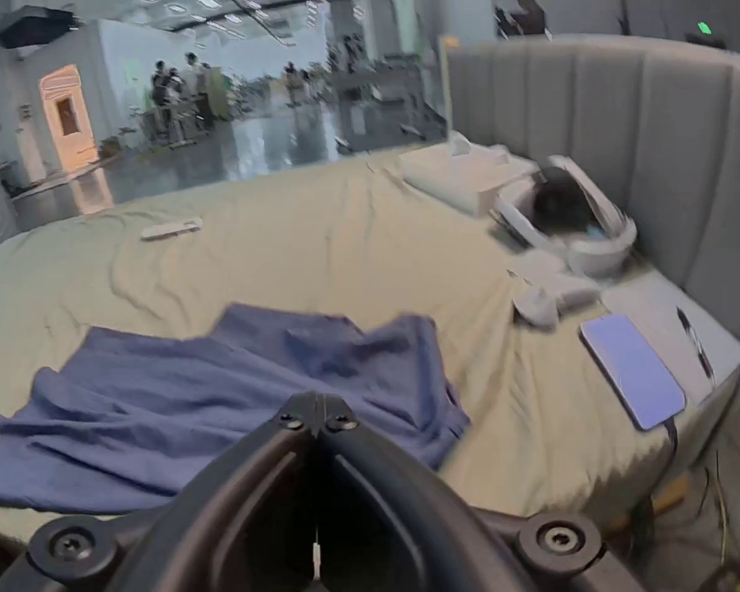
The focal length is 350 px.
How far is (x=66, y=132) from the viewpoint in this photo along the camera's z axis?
4.81m

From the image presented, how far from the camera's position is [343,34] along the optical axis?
535.9 cm

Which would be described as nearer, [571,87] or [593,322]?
[593,322]

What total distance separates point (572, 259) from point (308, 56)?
6.97 meters

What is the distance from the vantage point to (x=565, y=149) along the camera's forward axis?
62.4 cm

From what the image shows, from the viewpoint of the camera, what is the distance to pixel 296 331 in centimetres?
42.7

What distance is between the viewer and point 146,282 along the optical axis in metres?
0.58

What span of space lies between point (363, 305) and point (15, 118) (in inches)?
331.26

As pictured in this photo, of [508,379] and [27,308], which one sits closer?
[508,379]

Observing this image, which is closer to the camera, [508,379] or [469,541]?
[469,541]

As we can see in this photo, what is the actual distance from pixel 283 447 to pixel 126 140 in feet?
24.42

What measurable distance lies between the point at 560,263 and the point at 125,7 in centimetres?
825.4

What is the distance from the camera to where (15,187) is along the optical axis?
4.38 m

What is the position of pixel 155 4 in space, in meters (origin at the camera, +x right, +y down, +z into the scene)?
(-4.024, -5.665, 4.341)

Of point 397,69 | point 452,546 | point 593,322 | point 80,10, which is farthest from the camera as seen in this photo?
point 80,10

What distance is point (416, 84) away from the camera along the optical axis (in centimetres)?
357.1

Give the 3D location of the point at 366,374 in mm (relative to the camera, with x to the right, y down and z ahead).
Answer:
(-3, 82, 366)

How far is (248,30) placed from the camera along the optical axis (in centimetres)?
521.5

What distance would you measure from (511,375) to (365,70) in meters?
3.40

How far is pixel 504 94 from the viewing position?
0.77 meters

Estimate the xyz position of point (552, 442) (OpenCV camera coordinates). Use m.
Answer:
(0.178, 0.144, 0.302)

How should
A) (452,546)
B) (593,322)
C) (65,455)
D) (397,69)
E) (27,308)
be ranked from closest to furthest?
1. (452,546)
2. (65,455)
3. (593,322)
4. (27,308)
5. (397,69)

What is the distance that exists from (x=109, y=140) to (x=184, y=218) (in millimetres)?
6901
